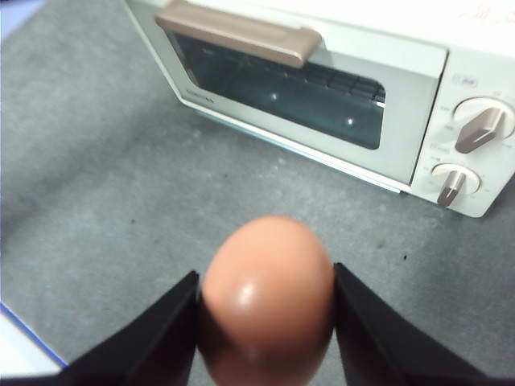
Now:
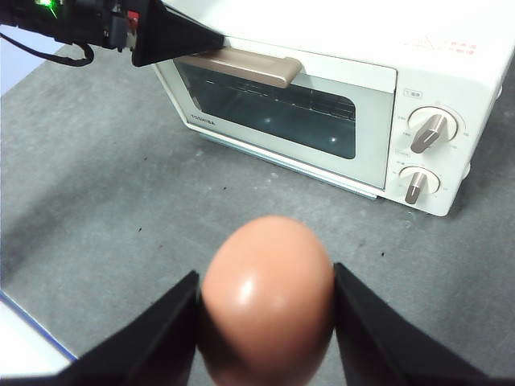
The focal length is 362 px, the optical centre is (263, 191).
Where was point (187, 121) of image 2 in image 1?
[182, 97]
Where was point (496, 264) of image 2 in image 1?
out of view
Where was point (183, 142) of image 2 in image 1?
[179, 121]
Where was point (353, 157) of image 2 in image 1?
[376, 147]
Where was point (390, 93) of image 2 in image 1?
[434, 78]
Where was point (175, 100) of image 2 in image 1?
[168, 73]
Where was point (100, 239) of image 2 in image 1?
[90, 231]
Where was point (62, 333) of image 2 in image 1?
[50, 337]
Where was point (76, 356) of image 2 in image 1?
[67, 363]
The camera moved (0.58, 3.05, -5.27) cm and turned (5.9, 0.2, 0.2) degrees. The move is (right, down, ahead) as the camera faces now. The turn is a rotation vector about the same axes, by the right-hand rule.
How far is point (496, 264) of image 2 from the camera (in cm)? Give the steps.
Match in image 1: out of view, so can't triangulate
Depth ≈ 36.6 cm
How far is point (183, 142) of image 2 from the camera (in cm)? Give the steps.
Match in image 1: (179, 121)
Lens distortion: small
Corrected for the turn = (179, 121) rotated by (-5.9, -0.2, -0.2) degrees = (179, 159)
Disparity in y = 159 − 142 = 17 px
Pixels from centre = 159 − 191 = -32 px
Depth = (focal length × move down − pixels from centre × move ahead) / disparity = (362 × 3.05 − (-32) × (-5.27)) / 17 = (1104.1 − 168.64) / 17 = 935.46 / 17 = 55.0 cm
